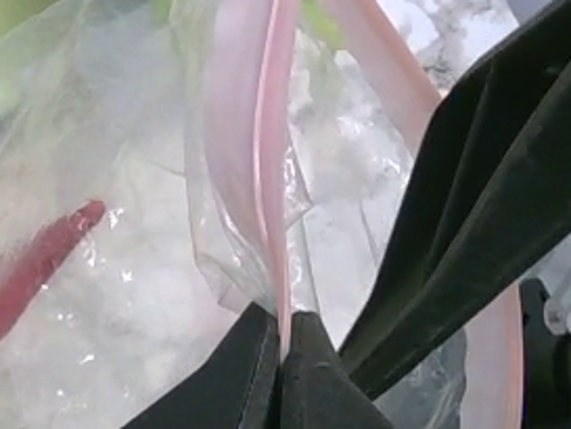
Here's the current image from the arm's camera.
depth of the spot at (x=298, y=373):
10.7 centimeters
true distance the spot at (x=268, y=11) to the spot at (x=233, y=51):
1.1 centimeters
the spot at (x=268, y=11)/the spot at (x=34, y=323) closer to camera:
the spot at (x=268, y=11)
